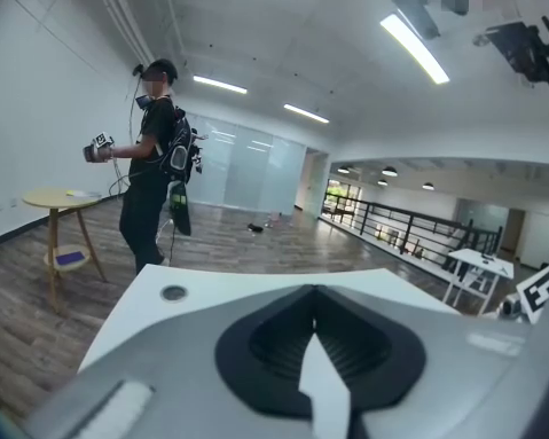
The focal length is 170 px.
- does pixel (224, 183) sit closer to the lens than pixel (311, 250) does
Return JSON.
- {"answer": false}
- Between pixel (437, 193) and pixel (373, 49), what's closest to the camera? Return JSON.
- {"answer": "pixel (373, 49)"}
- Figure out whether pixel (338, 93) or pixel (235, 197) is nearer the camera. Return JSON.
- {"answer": "pixel (338, 93)"}
